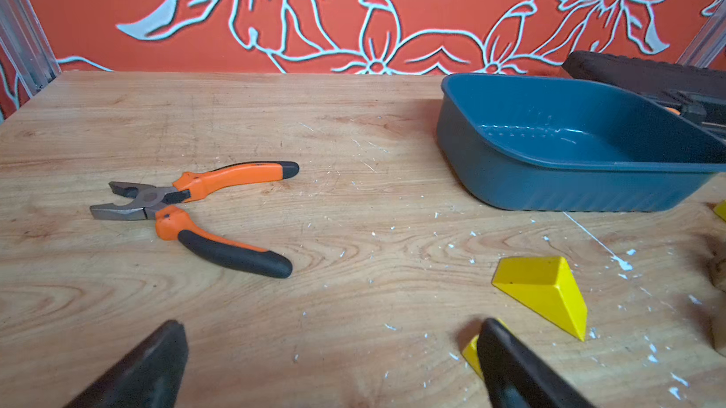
the block at x=537, y=279, width
I need it in centimetres.

3.8 cm

Distance of the orange-handled pliers at x=154, y=201 from the lens in centimetres?

22.8 cm

